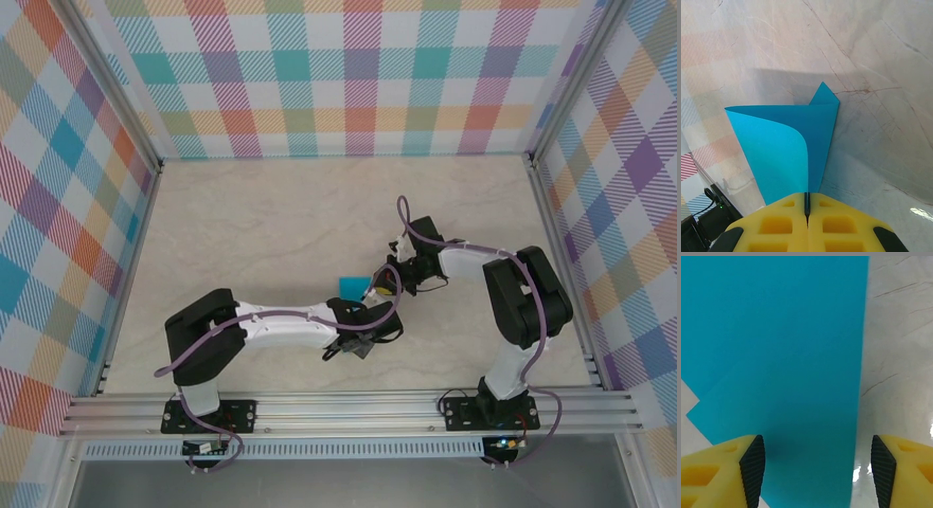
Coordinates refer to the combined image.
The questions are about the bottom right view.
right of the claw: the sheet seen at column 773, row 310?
No
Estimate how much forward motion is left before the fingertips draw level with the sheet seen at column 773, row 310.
Approx. 45mm
